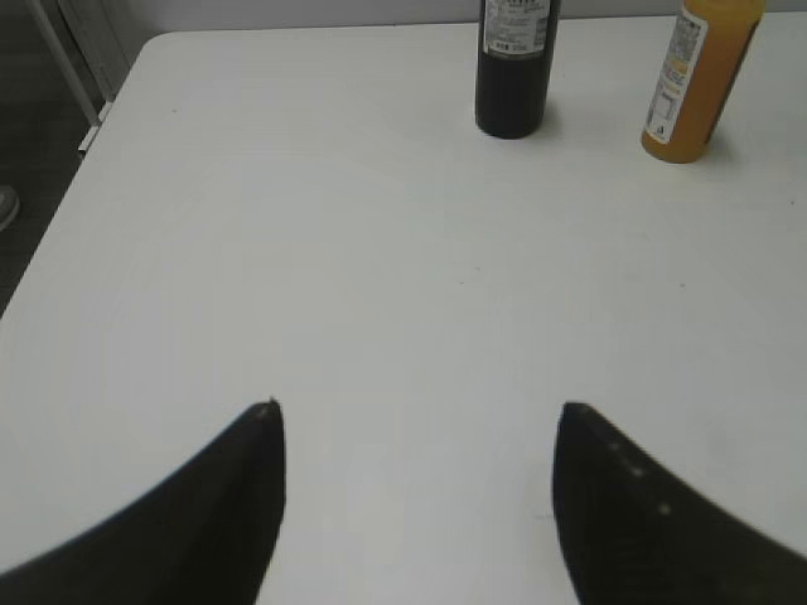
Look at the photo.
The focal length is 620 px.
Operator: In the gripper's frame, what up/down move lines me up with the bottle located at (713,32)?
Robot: 8.4 cm up.
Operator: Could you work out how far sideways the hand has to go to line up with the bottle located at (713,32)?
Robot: 18.5 cm right.
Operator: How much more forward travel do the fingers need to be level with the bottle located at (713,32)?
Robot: Approximately 31.6 cm.
